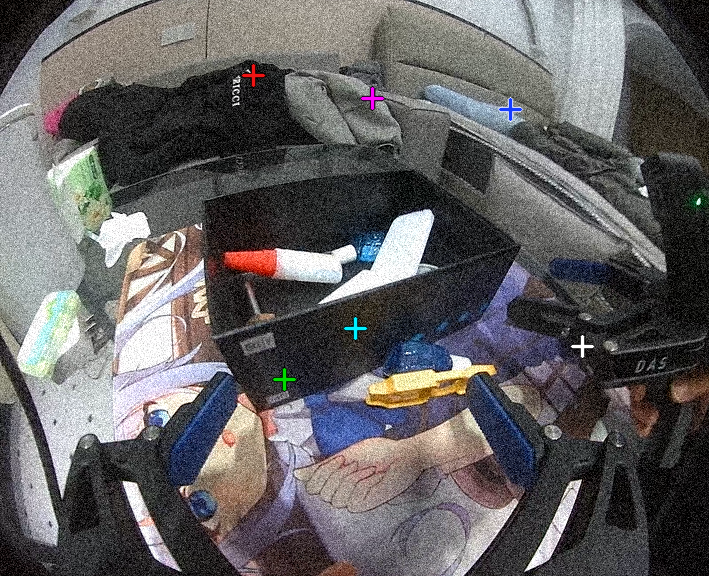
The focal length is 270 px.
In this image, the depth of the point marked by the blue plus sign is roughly 1417 mm.
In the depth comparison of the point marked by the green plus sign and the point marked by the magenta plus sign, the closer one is the point marked by the green plus sign.
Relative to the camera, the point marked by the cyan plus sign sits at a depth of 120 mm.
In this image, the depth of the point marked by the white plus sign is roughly 93 mm.
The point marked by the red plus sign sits 558 mm from the camera.
